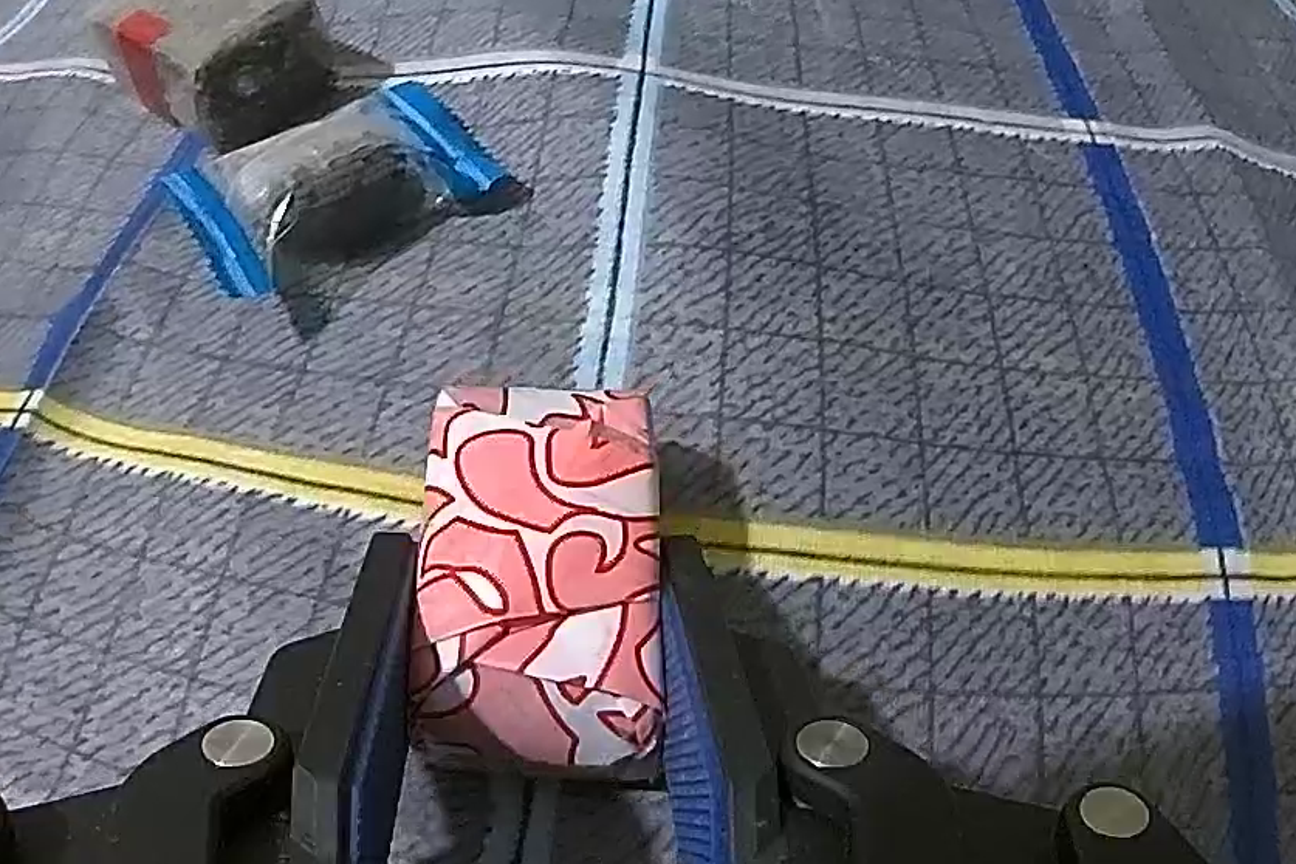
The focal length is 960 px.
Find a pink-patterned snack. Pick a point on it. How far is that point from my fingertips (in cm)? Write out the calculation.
Where the fingertips would meet: at (536, 577), depth ~ 12.9 cm
Pink-patterned snack: at (536, 632), depth ~ 10.4 cm
Ahead = object depth - fingertip depth = 10.4 - 12.9 = -2.5 cm
Right of the fingertips ~ 0.0 cm
Down from the fingertips ~ 0.0 cm
Distance = sqrt(ahead**2 + right**2 + down**2) = sqrt((-2.5)**2 + 0.0**2 + 0.0**2) = 2.5 cm
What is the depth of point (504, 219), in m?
0.18
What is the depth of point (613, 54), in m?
0.22
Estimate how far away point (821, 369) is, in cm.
15.2
